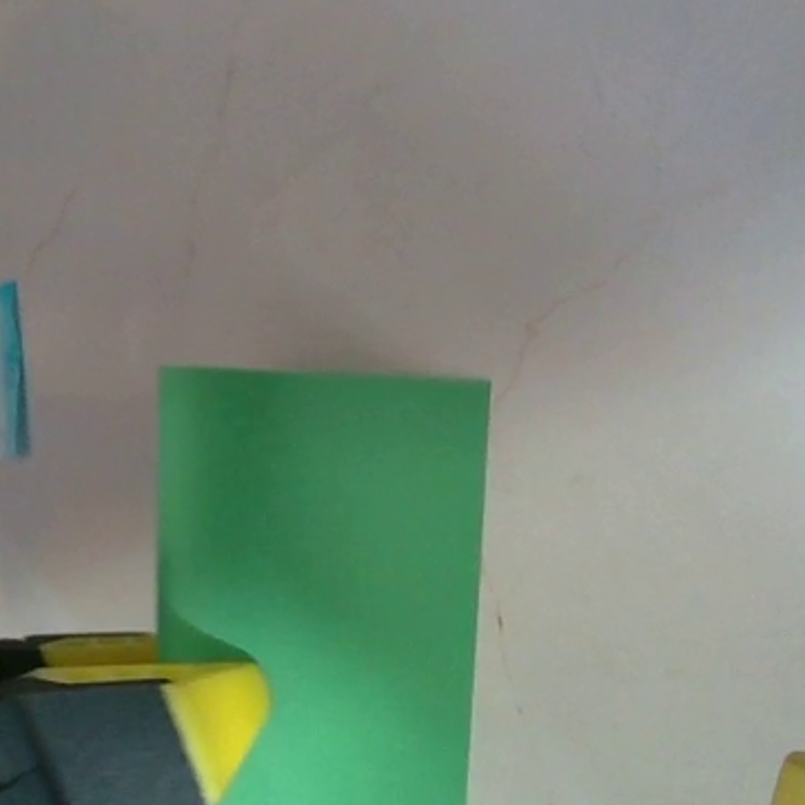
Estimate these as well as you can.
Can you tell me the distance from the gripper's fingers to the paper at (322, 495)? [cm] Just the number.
16
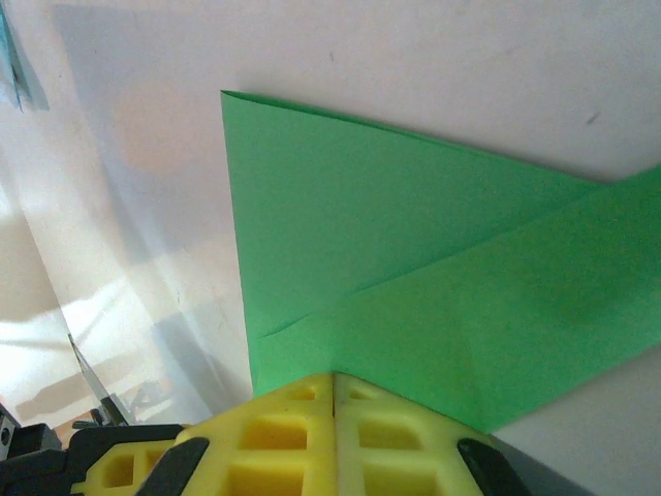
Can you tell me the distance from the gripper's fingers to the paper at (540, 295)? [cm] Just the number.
6
